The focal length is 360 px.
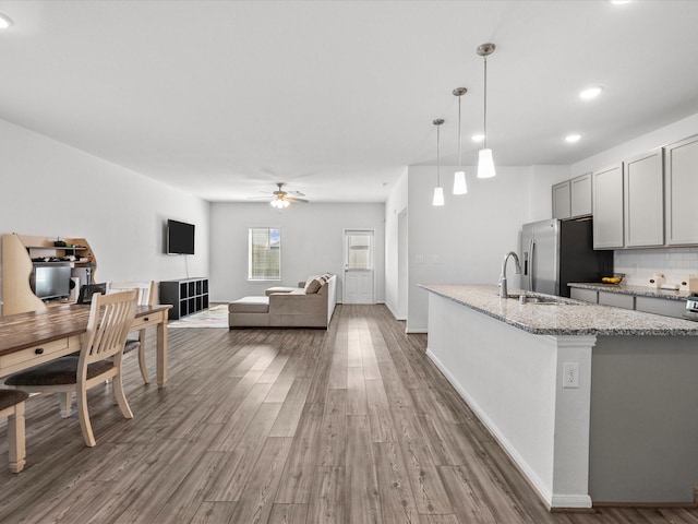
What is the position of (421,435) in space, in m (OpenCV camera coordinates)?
(0.50, 1.19, 2.51)

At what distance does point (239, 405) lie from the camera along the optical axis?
300cm

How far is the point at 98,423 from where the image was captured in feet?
8.84

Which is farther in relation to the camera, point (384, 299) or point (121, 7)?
point (384, 299)

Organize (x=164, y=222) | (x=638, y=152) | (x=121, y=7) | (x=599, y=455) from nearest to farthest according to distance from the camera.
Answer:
(x=599, y=455), (x=121, y=7), (x=638, y=152), (x=164, y=222)

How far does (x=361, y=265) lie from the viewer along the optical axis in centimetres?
966

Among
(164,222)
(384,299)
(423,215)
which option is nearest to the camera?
(423,215)

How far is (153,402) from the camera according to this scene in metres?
3.08

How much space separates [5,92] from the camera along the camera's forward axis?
3.23 metres

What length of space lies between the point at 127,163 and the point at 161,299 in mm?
2721

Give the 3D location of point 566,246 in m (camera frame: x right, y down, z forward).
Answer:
(2.82, -0.20, 4.71)

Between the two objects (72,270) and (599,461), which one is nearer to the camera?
(599,461)

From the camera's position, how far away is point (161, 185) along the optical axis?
725 centimetres

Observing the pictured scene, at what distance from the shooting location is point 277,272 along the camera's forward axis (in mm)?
9633

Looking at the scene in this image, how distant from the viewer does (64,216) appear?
4734 millimetres

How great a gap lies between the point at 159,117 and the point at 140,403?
9.19ft

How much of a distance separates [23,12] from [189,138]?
2295mm

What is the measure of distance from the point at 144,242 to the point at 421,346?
522 cm

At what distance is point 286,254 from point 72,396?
6815 mm

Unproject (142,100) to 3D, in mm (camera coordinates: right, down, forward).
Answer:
(-1928, -1500, 3398)

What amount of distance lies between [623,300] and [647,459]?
2.39 metres

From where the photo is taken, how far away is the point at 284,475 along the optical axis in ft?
6.71

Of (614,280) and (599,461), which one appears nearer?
(599,461)
